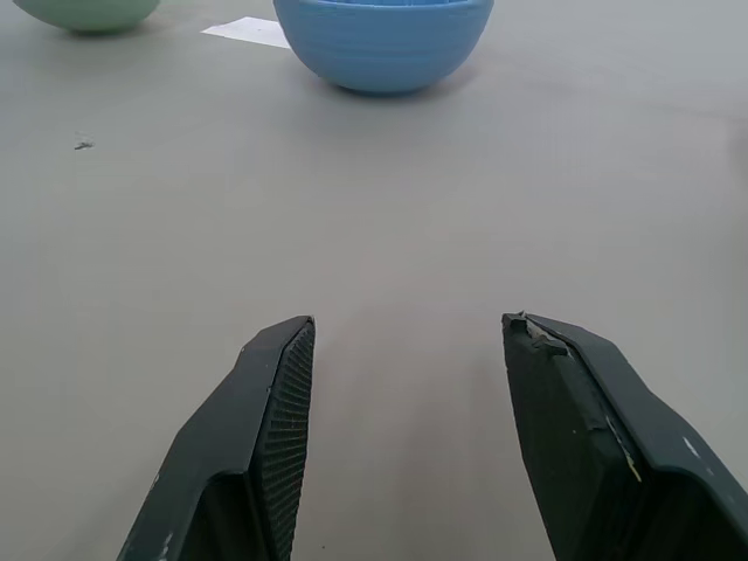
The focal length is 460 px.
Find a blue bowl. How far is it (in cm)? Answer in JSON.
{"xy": [380, 47], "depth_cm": 23.2}
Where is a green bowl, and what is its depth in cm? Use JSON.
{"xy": [87, 20], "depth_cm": 32.8}
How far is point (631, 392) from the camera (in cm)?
6.5
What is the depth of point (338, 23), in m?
0.22
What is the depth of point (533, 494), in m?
0.09
